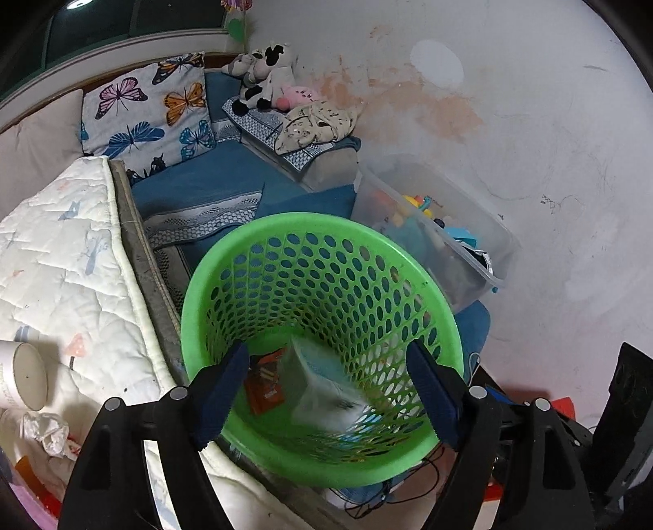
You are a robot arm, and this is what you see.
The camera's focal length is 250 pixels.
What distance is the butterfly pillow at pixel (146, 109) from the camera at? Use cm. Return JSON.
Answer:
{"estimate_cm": 60.5}
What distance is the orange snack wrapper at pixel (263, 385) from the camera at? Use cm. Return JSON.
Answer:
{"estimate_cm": 35.6}
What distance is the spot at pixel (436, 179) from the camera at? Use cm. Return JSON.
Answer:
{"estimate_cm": 71.1}
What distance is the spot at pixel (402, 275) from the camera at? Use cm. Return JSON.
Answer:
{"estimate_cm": 30.3}
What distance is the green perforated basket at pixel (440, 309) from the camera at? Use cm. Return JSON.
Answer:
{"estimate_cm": 26.9}
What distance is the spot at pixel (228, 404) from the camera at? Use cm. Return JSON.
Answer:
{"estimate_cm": 8.1}
